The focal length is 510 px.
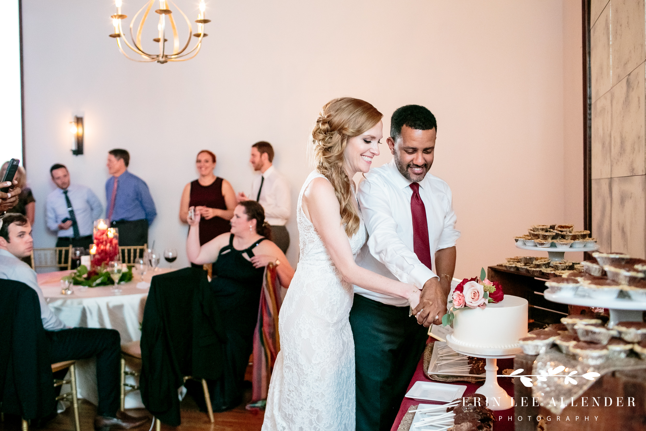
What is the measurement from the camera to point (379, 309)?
6.45 ft

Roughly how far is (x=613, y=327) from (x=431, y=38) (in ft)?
15.6

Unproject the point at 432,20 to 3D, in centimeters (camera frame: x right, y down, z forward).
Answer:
(111, -196, 516)

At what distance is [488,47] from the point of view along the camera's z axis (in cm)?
500

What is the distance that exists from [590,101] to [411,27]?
244 centimetres

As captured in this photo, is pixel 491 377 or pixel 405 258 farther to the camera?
pixel 405 258

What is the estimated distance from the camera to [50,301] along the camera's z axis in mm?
3131

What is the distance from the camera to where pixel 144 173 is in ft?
20.1

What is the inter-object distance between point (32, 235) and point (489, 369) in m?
6.11

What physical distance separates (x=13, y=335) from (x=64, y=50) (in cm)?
474

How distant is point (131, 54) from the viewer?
5973 mm

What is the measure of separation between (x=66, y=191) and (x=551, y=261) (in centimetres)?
534

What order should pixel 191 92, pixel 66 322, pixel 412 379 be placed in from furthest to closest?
pixel 191 92 > pixel 66 322 > pixel 412 379

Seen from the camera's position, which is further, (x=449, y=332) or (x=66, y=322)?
(x=66, y=322)

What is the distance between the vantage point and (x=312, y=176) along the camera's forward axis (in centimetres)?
184

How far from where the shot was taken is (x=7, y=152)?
5992 millimetres

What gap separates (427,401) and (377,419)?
495 millimetres

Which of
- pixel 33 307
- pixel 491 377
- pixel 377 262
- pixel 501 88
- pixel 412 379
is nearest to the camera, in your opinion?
pixel 491 377

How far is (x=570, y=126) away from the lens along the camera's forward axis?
4555 mm

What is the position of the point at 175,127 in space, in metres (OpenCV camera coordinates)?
(-1.74, -1.03, 6.02)

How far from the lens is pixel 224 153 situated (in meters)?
5.93

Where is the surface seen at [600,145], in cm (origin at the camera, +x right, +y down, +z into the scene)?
(160, -40, 296)

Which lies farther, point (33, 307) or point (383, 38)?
point (383, 38)
